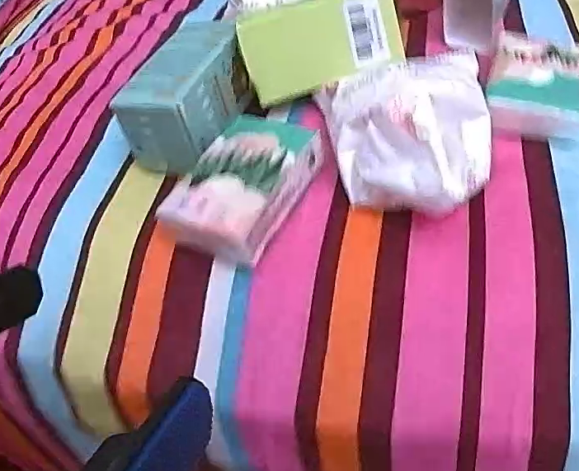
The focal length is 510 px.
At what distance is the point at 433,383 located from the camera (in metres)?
0.180

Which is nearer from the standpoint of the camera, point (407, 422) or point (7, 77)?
point (407, 422)

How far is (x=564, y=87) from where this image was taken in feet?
0.732

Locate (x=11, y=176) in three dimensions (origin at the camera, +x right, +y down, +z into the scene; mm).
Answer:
(-208, -42, 330)

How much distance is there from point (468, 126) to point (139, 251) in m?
0.169

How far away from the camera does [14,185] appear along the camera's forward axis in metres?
0.320

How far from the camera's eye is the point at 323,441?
0.187 metres

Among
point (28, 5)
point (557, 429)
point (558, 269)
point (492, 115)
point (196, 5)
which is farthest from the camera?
point (28, 5)

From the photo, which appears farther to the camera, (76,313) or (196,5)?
(196,5)

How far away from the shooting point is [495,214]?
210 millimetres

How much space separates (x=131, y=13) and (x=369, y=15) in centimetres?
29.9

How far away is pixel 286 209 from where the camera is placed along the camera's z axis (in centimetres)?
23.1

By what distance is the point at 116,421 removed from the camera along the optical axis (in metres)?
0.230

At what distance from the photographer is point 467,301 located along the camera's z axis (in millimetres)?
191

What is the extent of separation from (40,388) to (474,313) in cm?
22.7

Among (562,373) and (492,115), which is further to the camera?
(492,115)

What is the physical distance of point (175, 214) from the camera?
0.223 metres

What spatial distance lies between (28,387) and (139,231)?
11.1 centimetres

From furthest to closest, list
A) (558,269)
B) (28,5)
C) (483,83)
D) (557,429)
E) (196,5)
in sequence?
(28,5), (196,5), (483,83), (558,269), (557,429)

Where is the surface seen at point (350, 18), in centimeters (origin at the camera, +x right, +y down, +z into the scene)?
(2.8, -11.5, 25.1)

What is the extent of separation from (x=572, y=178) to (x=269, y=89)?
0.165m

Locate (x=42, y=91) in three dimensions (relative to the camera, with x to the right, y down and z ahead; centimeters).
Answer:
(-22.5, -12.2, 39.7)

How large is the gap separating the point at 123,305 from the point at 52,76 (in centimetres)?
28.3
